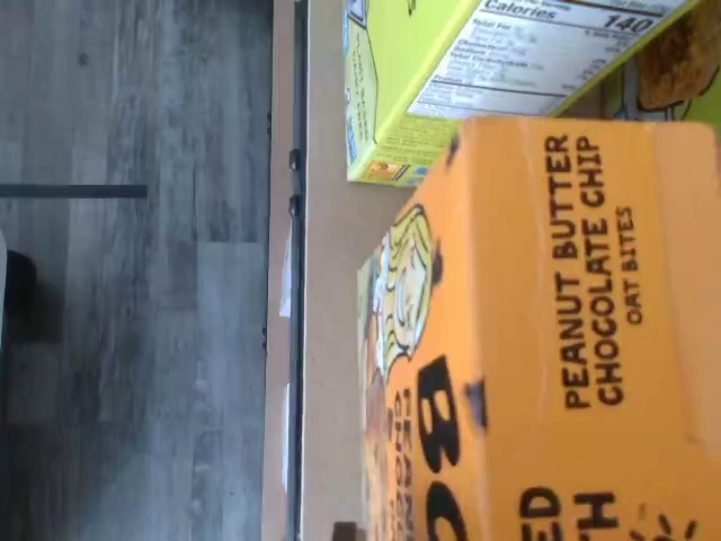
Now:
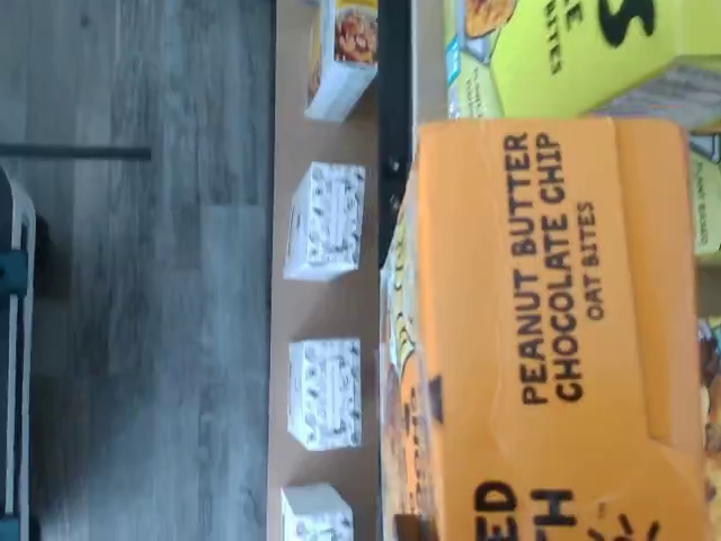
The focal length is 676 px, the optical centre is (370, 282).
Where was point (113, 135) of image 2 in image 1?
[109, 174]
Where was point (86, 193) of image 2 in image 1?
[80, 233]
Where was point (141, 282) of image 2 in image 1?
[134, 323]
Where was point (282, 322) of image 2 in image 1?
[277, 365]
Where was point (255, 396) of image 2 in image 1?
[252, 444]
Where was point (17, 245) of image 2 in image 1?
out of view
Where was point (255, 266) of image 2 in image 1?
[253, 305]
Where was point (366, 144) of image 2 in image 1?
hidden
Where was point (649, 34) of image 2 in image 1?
out of view
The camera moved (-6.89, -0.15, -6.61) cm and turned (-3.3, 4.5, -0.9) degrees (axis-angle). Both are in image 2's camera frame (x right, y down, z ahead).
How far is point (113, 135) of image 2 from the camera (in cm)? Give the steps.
Match in image 1: (109, 174)
Lens distortion: small
With the camera's turn undone = (109, 174) rotated by (3.3, -4.5, 0.9) degrees = (45, 124)
Parallax in x = 45 - 113 = -68 px
Pixels from centre = 45 - 370 = -325 px
Depth = (focal length × move right - pixels from centre × move ahead) / parallax = (676 × (-6.89) - (-325) × (-6.61)) / (-68) = (-4657.64 - 2148.25) / (-68) = -6805.89 / (-68) = 100.1 cm
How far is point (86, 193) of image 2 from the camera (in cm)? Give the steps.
Match in image 1: (80, 233)
Lens distortion: small
With the camera's turn undone = (80, 233) rotated by (3.3, -4.5, 0.9) degrees = (14, 186)
Parallax in x = 14 - 86 = -72 px
Pixels from centre = 14 - 370 = -356 px
Depth = (focal length × move right - pixels from centre × move ahead) / parallax = (676 × (-6.89) - (-356) × (-6.61)) / (-72) = (-4657.64 - 2353.16) / (-72) = -7010.8 / (-72) = 97.4 cm
